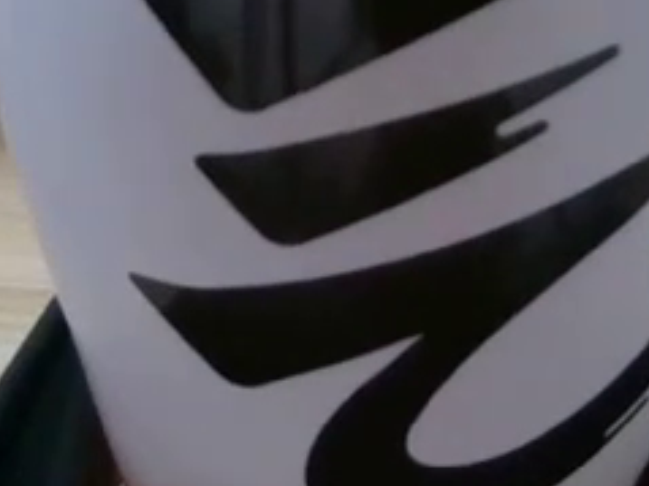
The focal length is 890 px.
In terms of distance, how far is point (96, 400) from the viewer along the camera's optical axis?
8.8 centimetres

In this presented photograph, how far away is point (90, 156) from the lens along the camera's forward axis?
6.5cm

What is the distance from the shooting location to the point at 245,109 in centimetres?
5.9

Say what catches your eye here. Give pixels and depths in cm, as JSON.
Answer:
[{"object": "bottle", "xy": [435, 223], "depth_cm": 6.2}]

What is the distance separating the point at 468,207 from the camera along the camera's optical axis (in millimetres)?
61

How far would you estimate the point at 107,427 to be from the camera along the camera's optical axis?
0.291 feet

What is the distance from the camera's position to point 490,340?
0.07 m

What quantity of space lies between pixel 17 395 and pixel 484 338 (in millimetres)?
52

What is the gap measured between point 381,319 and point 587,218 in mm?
16

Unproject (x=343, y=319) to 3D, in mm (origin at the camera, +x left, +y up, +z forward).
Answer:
(-1, -6, 66)

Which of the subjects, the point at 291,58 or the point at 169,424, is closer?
the point at 291,58

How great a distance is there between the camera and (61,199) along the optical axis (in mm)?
69

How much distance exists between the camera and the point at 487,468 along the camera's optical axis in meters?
0.07

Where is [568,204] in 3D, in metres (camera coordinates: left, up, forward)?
(-0.017, 0.003, 0.062)
